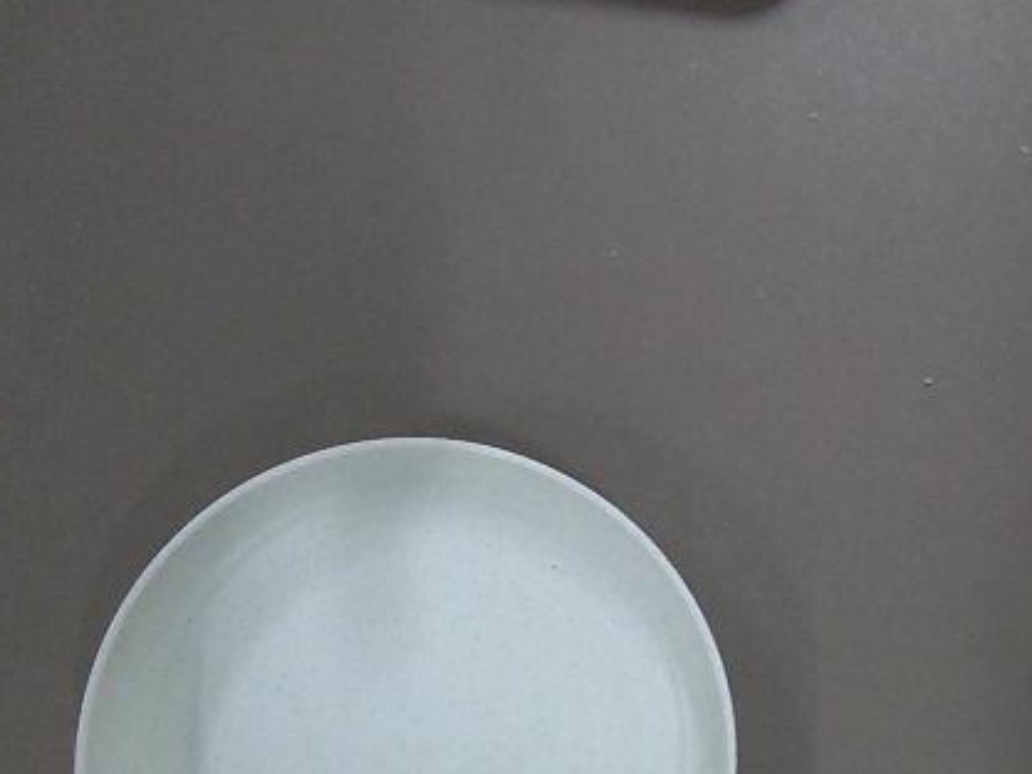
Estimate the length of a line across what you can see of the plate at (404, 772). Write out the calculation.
True size ≈ 19.9 cm
Opposite edges: (77, 765), (733, 765)
Size in the image = 733 - 77 = 656 px
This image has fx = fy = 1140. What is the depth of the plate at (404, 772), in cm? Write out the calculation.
Distance = focal length · true size / size in the image = 1140 · 19.9 / 656 = 34.6 cm
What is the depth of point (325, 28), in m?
0.40
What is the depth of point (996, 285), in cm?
41.2
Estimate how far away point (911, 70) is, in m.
0.42
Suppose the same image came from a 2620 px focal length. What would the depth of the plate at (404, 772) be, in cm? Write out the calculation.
Distance = focal length · true size / size in the image = 2620 · 19.9 / 656 = 79.5 cm
